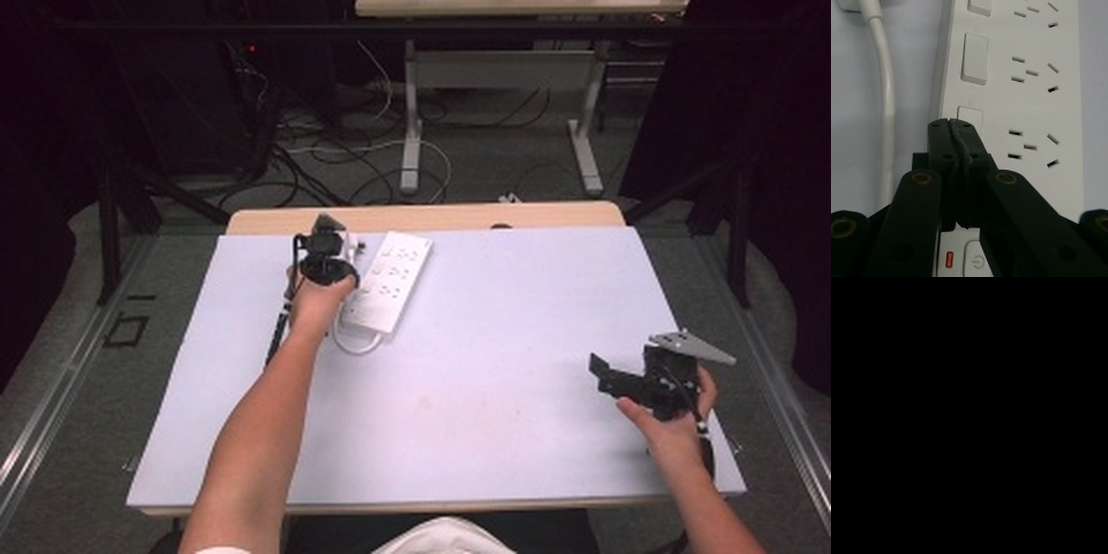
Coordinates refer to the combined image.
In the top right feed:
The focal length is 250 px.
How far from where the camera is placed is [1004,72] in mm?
144

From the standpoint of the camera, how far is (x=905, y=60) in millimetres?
150

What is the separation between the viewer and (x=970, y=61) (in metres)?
0.14

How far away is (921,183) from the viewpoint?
6.9 cm

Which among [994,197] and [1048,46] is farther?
[1048,46]

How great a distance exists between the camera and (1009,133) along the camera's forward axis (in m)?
0.14

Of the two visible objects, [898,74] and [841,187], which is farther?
[898,74]

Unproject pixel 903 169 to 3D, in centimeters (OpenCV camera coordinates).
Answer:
(-3.7, 1.7, 13.5)

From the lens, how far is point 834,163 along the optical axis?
0.401 ft

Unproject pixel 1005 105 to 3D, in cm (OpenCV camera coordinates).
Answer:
(1.9, -1.8, 13.9)

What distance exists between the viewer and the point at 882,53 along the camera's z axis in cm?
12.3

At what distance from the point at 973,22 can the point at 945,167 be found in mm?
101

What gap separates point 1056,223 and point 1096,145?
0.14 m

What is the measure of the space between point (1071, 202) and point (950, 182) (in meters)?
0.09

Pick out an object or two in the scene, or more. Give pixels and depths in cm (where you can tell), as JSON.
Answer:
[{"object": "cable", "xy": [885, 104]}, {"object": "small red light", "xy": [949, 260], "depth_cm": 10.9}, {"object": "strip", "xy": [1033, 104], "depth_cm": 14.7}, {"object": "white rocker switch", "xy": [970, 116], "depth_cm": 13.0}]

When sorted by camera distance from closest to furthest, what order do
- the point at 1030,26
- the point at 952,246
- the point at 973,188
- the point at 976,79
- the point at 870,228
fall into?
the point at 870,228
the point at 973,188
the point at 952,246
the point at 976,79
the point at 1030,26

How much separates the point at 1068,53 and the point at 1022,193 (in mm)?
125

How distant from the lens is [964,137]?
89 millimetres
